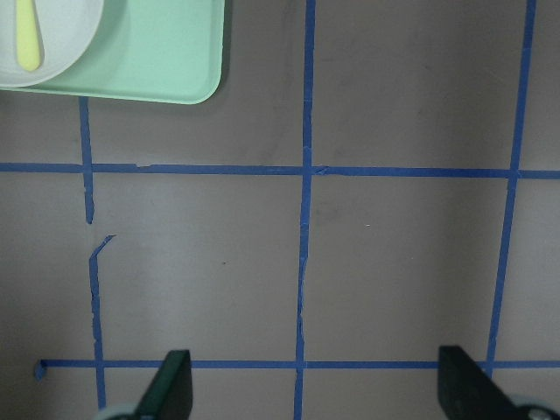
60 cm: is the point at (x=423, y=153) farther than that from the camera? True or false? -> False.
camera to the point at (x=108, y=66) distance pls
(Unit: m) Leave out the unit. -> 0.426
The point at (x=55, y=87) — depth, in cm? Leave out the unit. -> 42.8
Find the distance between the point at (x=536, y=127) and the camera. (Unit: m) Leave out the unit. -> 0.451
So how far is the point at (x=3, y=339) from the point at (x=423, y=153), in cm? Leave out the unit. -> 53.8
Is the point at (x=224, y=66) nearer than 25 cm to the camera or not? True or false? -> False.
